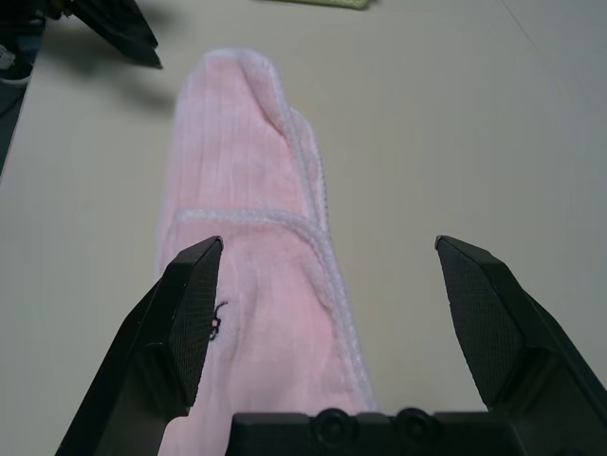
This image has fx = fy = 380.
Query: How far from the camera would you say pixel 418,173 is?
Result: 28.9 cm
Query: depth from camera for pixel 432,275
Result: 25.5 cm
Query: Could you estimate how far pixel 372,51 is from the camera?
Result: 34.8 cm
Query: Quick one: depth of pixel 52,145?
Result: 28.0 cm
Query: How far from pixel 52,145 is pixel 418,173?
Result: 28.0 cm
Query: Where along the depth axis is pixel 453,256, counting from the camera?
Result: 11.0 cm
